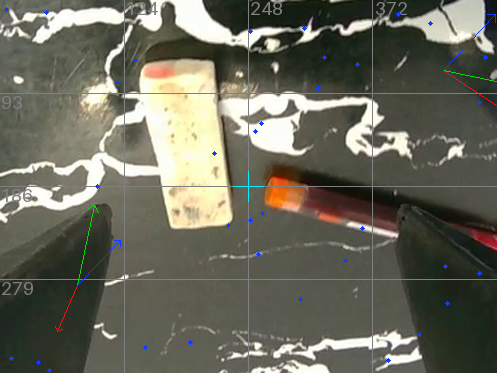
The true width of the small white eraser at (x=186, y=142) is 2 centimeters.
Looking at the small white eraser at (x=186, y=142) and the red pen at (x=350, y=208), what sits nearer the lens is the small white eraser.
